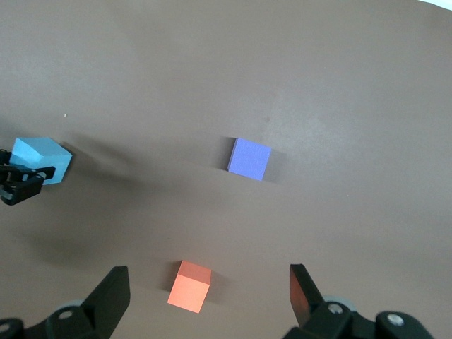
Right now, the blue block at pixel (33,153) is 0.40 m from the gripper tips.
